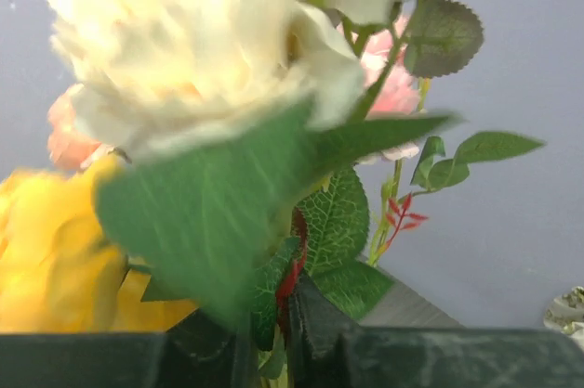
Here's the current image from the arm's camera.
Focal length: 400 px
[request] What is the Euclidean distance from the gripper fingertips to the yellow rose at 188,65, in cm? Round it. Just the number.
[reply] 8
